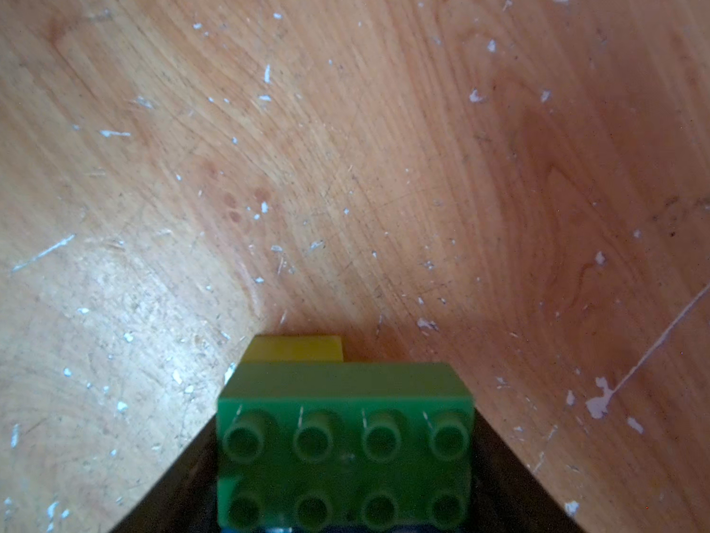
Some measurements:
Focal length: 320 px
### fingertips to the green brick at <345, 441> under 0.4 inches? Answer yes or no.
No

